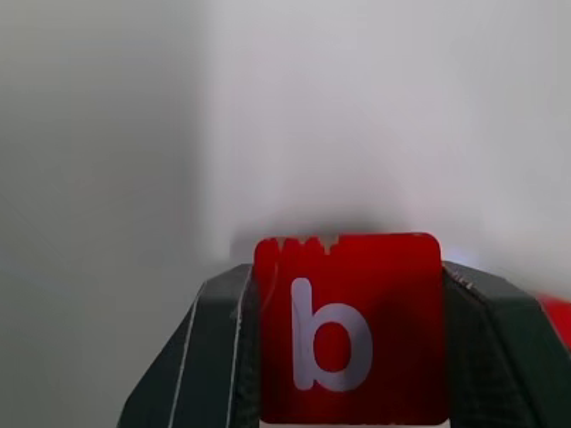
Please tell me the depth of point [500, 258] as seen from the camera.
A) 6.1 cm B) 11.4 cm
B)
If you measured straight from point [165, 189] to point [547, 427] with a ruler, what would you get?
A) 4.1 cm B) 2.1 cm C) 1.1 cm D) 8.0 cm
D)
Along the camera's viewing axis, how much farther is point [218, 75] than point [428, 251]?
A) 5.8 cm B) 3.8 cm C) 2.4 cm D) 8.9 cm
C)
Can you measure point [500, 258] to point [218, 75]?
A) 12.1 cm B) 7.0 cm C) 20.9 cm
B)
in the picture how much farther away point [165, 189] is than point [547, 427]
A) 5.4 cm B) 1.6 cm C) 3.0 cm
A)
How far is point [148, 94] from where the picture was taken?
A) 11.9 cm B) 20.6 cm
A)
